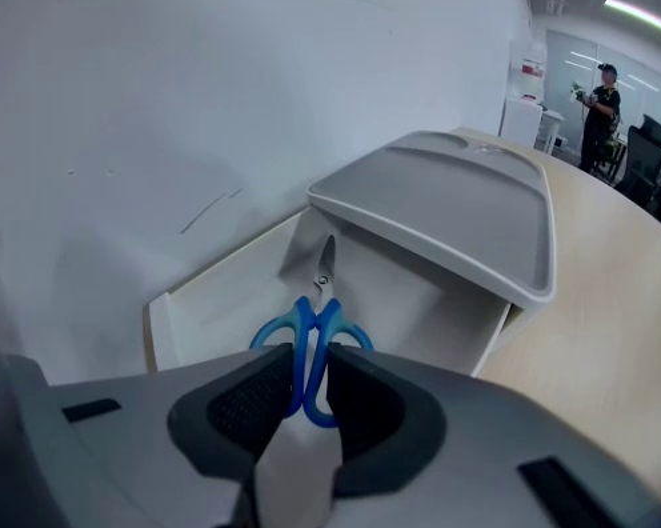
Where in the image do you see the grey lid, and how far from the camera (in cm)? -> [448, 214], 13 centimetres
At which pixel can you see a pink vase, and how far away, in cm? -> not in frame
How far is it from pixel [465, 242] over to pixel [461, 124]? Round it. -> approximately 81 centimetres
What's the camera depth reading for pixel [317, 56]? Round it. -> approximately 19 centimetres
